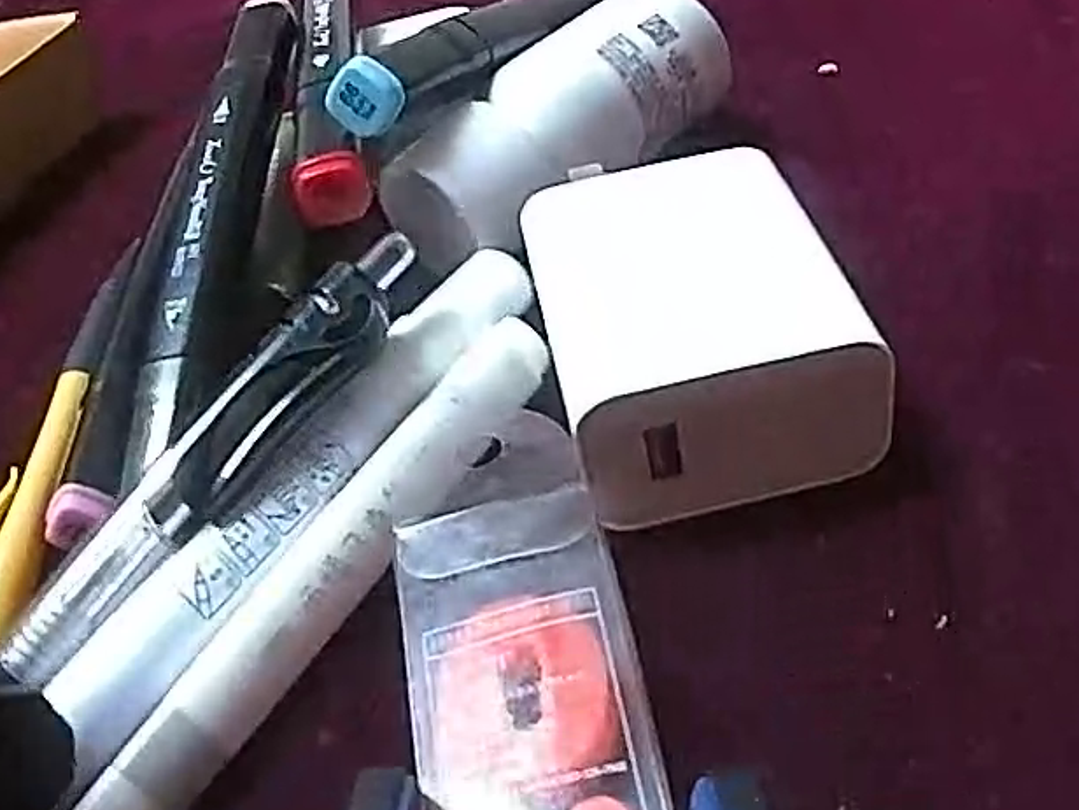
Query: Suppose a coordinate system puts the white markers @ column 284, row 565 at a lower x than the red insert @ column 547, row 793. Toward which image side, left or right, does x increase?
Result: Right.
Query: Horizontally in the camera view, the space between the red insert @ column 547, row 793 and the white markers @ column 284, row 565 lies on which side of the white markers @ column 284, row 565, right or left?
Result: Right.
